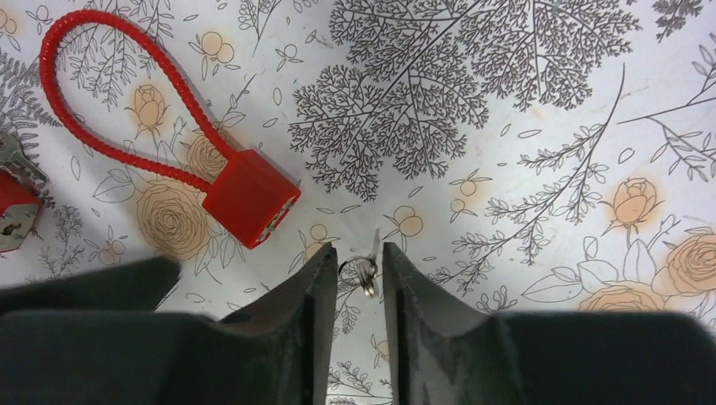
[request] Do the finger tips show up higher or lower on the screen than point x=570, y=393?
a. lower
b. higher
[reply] b
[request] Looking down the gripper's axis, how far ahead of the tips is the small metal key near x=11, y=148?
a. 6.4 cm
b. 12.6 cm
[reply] a
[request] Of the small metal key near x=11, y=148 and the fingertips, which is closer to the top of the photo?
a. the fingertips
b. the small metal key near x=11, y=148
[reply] b
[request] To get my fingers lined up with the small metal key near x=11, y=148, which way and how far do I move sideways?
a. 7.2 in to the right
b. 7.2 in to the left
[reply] b
